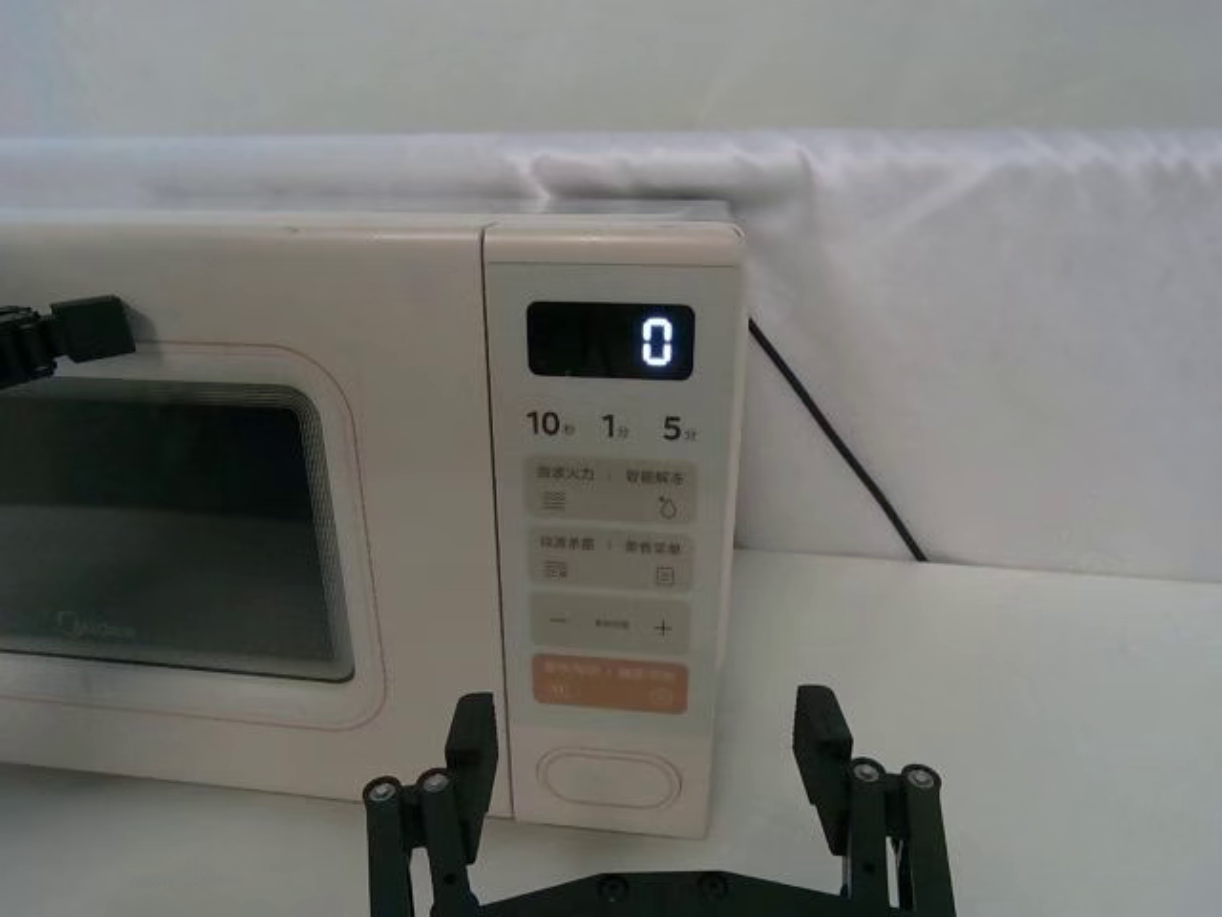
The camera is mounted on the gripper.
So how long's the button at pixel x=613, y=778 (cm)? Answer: ~5.6 cm.
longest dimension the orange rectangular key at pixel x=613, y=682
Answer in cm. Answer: ~5.7 cm.
